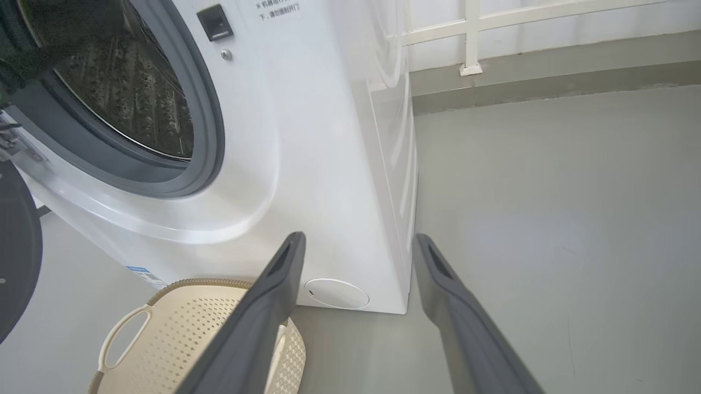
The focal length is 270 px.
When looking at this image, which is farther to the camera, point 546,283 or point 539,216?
point 539,216

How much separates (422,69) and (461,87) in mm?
218

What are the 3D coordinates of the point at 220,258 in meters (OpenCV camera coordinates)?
(-0.210, 0.101, 0.430)

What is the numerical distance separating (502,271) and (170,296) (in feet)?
1.954

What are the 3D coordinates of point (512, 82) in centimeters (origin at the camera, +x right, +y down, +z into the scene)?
(48.8, -34.2, 79.6)

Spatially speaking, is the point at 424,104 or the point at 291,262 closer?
the point at 291,262

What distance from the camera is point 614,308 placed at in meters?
0.378

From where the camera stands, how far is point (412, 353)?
41.3cm

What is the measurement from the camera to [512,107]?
2.701 ft

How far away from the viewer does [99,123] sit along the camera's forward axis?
0.407m

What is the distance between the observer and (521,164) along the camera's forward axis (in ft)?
2.102

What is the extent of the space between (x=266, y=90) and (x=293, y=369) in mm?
381

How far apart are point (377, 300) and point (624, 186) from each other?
1.801ft

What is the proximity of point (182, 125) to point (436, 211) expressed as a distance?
570 millimetres

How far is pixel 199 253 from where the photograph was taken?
43.5cm

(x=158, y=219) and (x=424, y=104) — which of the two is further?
(x=424, y=104)

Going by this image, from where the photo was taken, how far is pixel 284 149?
24.3 cm

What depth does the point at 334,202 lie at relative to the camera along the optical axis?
0.280 metres

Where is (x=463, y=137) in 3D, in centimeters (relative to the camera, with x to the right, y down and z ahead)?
(32.8, -16.9, 77.8)

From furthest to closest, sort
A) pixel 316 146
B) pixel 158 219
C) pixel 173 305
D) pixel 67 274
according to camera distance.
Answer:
pixel 67 274 > pixel 173 305 > pixel 158 219 > pixel 316 146

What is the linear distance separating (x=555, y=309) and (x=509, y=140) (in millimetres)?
464

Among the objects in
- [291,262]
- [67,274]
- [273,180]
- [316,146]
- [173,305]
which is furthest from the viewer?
[67,274]

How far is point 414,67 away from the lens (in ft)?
3.166
